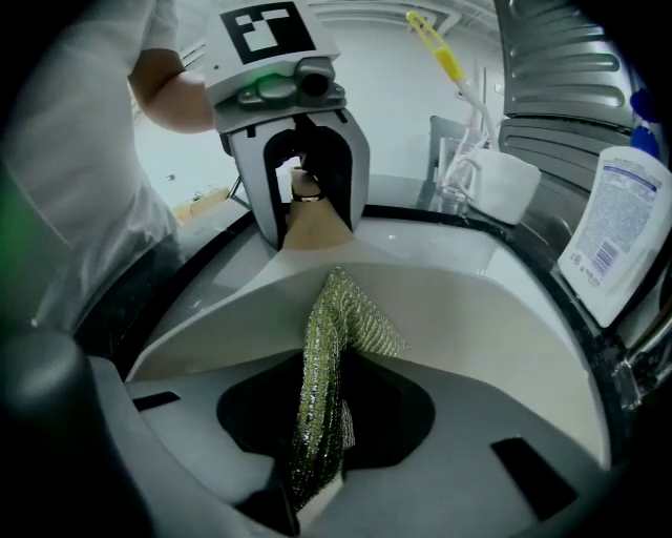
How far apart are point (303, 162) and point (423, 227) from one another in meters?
0.158

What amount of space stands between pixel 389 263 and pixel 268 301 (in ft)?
0.252

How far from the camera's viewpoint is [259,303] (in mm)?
83

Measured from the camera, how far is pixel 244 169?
0.092 meters

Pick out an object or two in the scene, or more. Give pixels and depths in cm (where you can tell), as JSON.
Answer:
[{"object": "green mesh scrubber", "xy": [323, 363]}, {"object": "handle", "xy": [312, 226], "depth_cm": 11.5}]

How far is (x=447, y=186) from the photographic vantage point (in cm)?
24.2

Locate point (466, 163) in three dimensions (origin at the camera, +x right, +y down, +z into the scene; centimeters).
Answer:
(18.8, -14.8, 15.9)

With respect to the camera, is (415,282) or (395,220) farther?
(395,220)

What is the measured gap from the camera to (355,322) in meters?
0.110

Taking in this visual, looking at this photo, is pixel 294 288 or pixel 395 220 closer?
pixel 294 288

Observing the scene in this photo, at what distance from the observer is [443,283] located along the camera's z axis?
3.76 inches

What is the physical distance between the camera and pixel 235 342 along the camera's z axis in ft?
0.257

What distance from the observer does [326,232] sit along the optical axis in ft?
0.372

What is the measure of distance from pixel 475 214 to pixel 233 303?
27.5 centimetres

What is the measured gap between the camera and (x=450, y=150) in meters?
0.218

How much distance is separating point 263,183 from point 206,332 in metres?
0.101

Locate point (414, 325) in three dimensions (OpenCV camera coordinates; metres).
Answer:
(0.063, 0.043, 0.111)

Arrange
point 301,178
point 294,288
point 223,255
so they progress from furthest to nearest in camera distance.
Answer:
point 301,178
point 223,255
point 294,288
